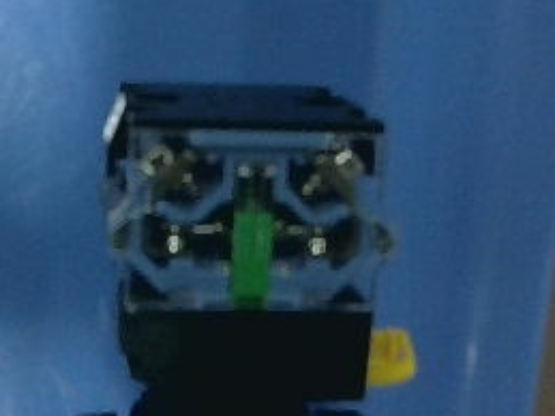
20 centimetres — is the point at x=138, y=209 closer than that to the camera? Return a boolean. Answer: true
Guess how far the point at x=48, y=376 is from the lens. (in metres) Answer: 0.192 metres
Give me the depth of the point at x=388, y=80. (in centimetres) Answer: 18.6 centimetres
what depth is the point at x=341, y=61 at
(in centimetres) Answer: 18.4 centimetres
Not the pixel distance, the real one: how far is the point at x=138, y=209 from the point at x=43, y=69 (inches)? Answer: 2.4 inches
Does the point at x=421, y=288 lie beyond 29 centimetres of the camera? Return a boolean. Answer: false
